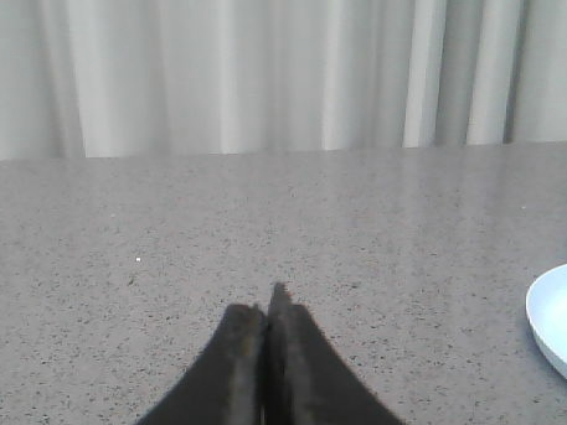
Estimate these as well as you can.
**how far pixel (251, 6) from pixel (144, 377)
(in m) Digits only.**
0.484

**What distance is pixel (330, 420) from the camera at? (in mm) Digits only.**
78

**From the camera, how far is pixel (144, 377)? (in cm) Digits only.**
38.7

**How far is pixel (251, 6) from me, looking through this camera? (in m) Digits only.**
0.719

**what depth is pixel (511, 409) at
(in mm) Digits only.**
360

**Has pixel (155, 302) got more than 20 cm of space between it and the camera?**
yes

